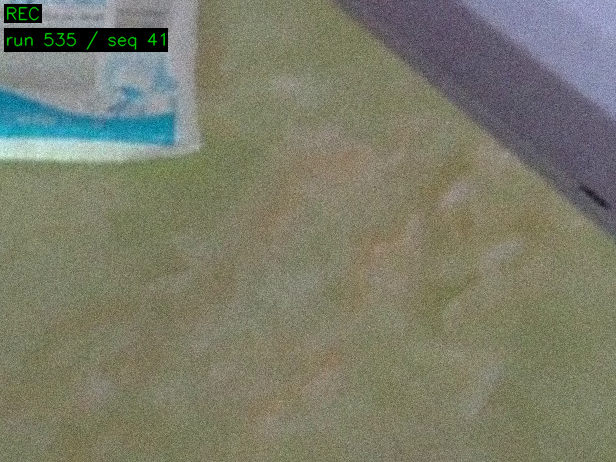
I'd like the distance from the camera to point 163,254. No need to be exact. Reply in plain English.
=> That's 23 centimetres.
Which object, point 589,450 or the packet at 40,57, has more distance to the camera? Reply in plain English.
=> The packet at 40,57 lies farther out.
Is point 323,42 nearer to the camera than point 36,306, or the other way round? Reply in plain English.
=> Point 36,306 is closest.
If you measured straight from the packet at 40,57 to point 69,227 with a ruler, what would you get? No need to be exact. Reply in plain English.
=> Somewhere around 7 centimetres.
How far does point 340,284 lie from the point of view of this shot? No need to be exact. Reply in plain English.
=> Approximately 23 centimetres.
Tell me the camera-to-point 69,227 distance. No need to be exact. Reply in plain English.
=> It's roughly 23 centimetres from the lens.
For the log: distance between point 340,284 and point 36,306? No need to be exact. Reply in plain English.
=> Somewhere around 8 centimetres.
